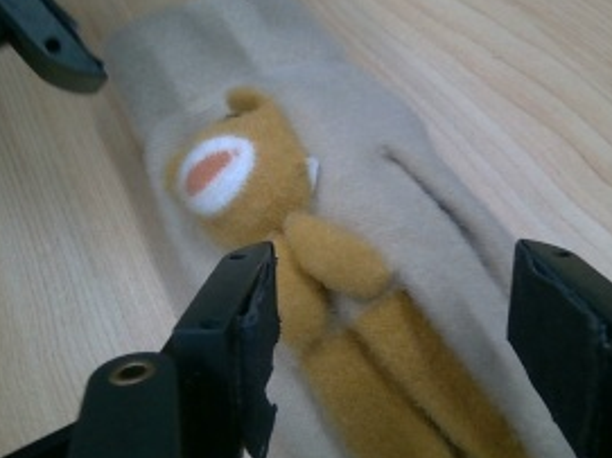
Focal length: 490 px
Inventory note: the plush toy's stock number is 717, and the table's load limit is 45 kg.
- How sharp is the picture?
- Soft and slightly blurry
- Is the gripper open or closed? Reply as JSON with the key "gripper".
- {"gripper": "open"}
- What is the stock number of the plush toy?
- 717
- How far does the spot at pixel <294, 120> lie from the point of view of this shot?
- 14.7 cm.
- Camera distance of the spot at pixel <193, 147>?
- 13.8 cm.
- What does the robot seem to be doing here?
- Reaching to grasp a plush toy
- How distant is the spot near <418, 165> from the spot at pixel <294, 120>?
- 3.9 cm.
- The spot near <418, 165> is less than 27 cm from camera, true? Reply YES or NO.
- YES.
